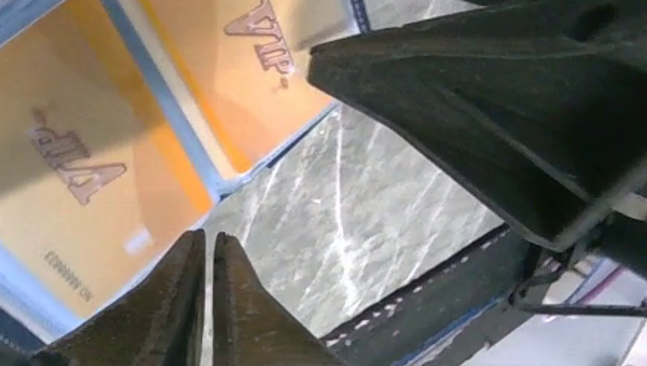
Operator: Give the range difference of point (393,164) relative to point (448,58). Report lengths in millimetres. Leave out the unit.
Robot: 131
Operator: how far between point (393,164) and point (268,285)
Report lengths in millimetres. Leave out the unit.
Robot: 76
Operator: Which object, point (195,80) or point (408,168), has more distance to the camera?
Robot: point (408,168)
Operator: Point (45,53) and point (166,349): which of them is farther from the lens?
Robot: point (45,53)
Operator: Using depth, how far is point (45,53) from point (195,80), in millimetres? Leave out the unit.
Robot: 45
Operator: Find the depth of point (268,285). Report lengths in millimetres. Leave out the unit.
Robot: 266
